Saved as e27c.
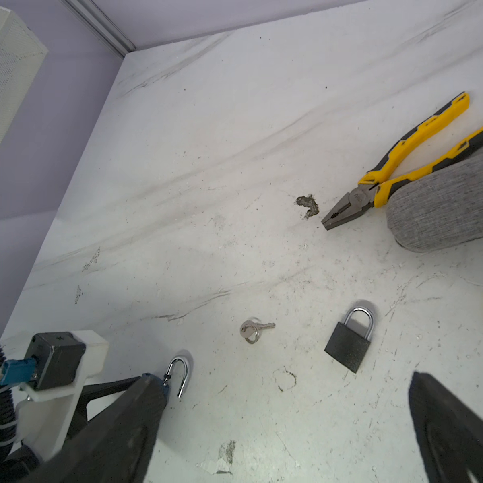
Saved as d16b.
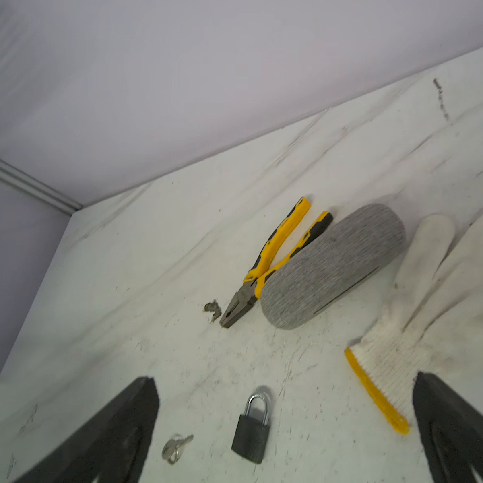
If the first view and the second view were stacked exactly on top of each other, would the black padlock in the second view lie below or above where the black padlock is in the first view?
Below.
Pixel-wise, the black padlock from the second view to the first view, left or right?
Right.
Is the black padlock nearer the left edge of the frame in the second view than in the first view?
Yes.
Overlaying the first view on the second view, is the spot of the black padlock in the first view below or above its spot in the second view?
Above.
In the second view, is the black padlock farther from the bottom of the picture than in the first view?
No.
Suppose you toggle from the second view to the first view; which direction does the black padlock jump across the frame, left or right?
Right.
